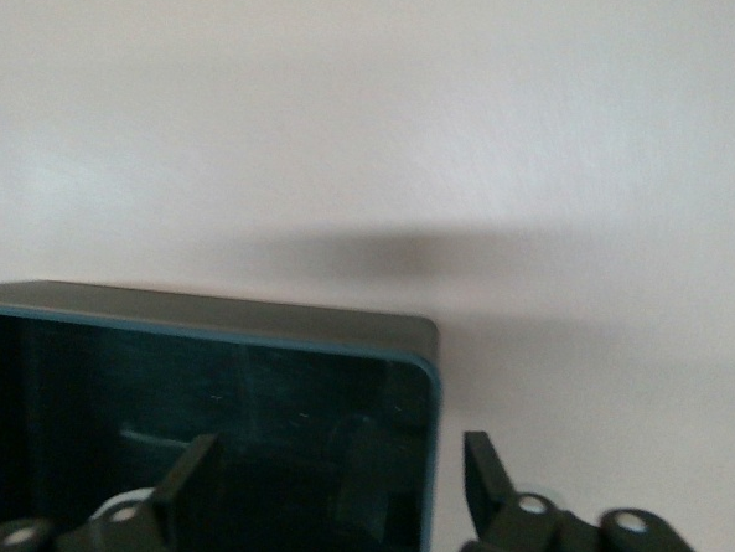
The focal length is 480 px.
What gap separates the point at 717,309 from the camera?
249 millimetres

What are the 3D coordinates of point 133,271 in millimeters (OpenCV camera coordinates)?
(-162, -3, 332)

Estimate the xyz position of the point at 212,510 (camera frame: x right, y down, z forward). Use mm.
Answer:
(-46, 70, 143)

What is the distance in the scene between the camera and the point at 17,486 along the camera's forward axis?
365mm

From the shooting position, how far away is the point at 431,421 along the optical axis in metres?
0.229

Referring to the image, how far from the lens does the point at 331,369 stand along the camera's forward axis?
1.007 feet

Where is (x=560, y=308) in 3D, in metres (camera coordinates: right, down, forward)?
(0.109, 0.018, 0.269)

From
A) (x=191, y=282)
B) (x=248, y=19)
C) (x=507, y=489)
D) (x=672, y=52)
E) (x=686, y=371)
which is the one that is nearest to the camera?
(x=507, y=489)

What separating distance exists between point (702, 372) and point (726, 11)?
184 millimetres

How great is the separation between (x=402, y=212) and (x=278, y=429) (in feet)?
0.544

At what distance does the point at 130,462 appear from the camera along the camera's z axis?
354 millimetres

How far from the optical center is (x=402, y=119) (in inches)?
10.81

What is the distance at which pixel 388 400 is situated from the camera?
0.984 feet

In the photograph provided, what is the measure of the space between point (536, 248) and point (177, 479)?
21.4 cm

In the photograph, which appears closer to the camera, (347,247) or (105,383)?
(347,247)

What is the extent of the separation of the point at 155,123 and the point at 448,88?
0.189 m

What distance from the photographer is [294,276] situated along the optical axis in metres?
0.304

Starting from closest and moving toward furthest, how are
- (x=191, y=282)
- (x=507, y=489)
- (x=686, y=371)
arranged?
(x=507, y=489), (x=686, y=371), (x=191, y=282)

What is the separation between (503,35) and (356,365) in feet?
0.682

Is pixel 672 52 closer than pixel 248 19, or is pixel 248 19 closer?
pixel 672 52

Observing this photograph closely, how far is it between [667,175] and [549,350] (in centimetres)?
11.2

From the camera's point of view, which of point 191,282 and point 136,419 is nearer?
point 191,282

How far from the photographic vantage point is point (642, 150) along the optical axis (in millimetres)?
247
